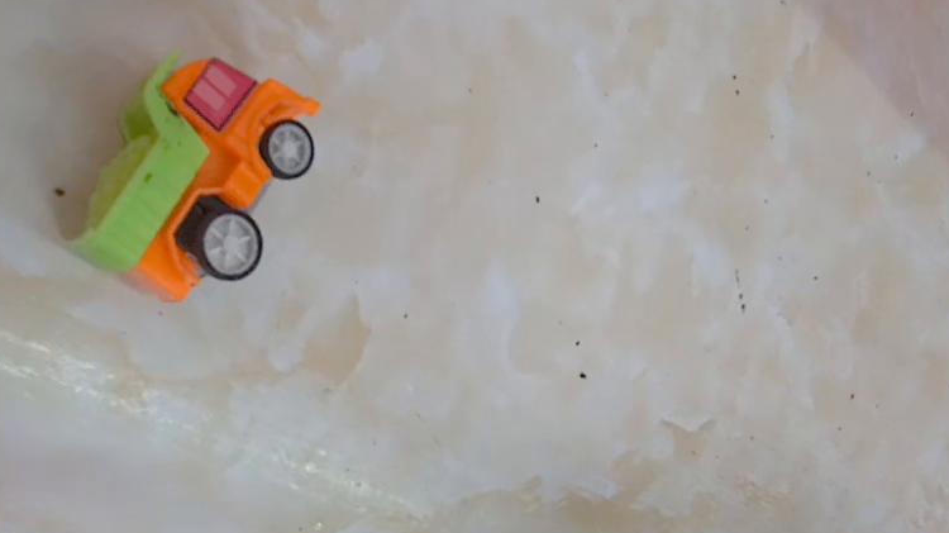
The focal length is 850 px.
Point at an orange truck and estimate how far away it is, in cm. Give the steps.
Location: (213, 129)
Endpoints: (144, 285), (248, 77)
Size in the image = sqrt((248 - 144)**2 + (285 - 77)**2) = 233 px
Real size ~ 4.3 cm
Distance = focal length * real size / size in the image = 850 * 4.3 / 233 = 15.7 cm
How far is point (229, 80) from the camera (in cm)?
16.6
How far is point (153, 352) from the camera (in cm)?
18.8
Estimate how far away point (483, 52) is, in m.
0.228
